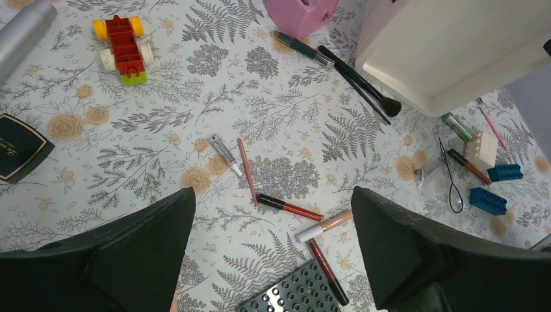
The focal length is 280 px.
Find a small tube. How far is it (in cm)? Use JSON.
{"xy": [215, 141], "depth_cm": 41.1}
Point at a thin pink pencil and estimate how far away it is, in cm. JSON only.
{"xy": [240, 141], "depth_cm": 42.7}
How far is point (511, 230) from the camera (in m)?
0.54
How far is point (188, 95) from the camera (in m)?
0.42
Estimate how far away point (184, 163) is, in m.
0.40
